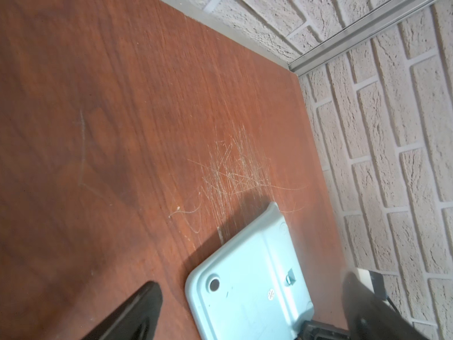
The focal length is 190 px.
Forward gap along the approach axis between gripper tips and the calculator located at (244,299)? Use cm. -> ~4.7 centimetres.
